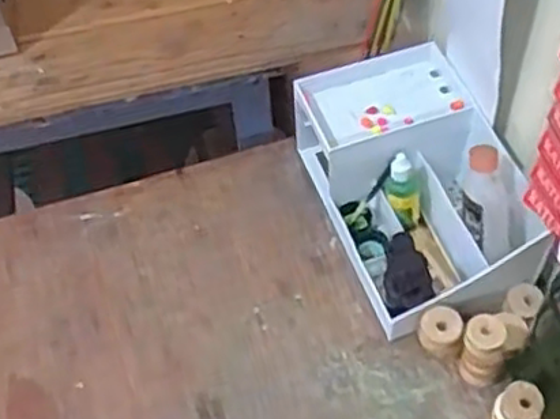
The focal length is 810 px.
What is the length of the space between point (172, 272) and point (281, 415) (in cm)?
17.1

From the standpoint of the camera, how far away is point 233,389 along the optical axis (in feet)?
2.24

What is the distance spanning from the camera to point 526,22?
62.3 centimetres

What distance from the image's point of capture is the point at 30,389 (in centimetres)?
68.9

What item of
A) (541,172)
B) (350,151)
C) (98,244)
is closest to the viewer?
(541,172)

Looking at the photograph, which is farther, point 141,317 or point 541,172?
point 141,317

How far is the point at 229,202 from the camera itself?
78.2 centimetres

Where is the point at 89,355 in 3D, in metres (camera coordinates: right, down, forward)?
(-0.160, 0.123, 0.695)

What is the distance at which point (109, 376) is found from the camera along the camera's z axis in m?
0.69

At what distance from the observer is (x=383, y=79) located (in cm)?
75.7

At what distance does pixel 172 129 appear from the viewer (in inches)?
58.15

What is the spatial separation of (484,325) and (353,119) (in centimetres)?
22.8

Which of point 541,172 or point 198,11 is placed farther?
point 198,11

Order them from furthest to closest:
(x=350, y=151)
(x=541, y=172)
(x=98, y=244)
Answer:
(x=98, y=244), (x=350, y=151), (x=541, y=172)

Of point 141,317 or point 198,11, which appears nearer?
point 141,317

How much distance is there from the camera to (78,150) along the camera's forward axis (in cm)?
145.1

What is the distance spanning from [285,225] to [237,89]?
6.23 inches

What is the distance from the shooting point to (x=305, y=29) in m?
0.79

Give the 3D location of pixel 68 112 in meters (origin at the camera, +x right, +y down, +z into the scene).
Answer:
(-0.198, -0.092, 0.769)

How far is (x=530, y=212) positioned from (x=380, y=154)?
13.8cm

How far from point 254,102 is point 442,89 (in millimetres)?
212

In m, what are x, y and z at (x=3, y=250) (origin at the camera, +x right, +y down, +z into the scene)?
(-0.255, 0.038, 0.763)

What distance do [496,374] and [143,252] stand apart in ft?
1.09
